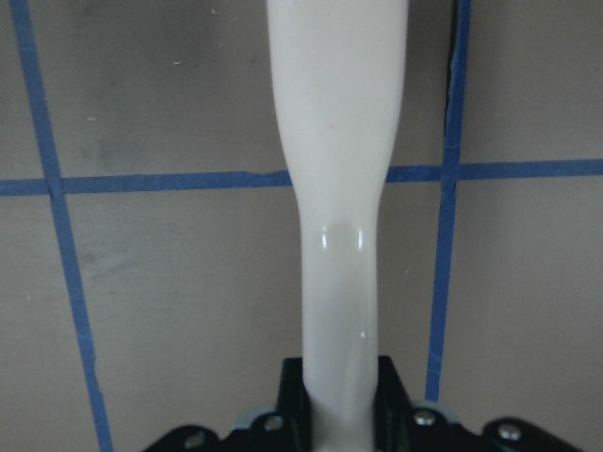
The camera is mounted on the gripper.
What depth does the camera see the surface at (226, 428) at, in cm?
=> Approximately 31.8 centimeters.
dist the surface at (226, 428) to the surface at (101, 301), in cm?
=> About 12.8 centimeters, straight-line.
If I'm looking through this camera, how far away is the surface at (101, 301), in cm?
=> Maybe 28.5 centimeters.
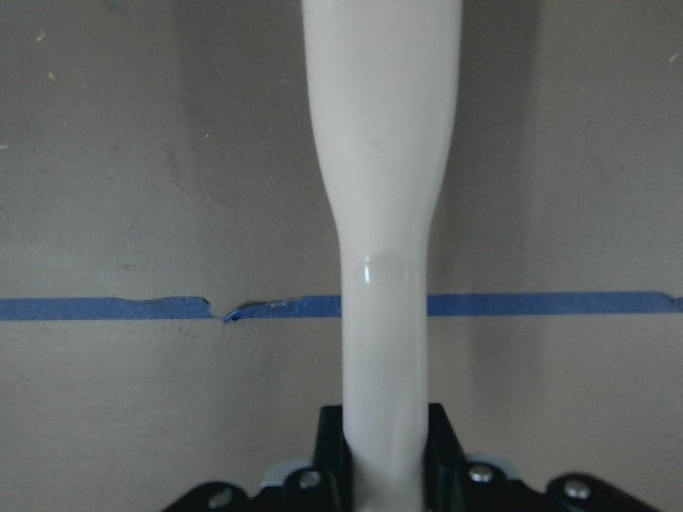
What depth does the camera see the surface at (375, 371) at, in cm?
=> Approximately 12.3 centimeters.
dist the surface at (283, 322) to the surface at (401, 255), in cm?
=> About 9.8 centimeters, straight-line.
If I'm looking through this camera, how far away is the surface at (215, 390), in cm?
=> Maybe 21.6 centimeters.
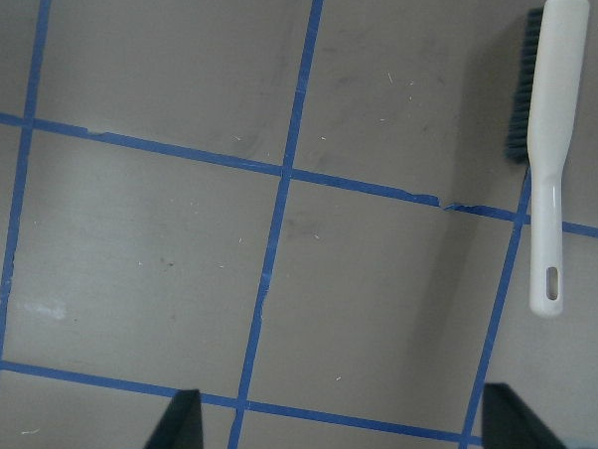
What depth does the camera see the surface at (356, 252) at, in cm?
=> Approximately 45.4 centimeters.
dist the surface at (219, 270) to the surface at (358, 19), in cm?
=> About 27.1 centimeters, straight-line.
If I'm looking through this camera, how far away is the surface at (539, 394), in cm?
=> Maybe 47.7 centimeters.
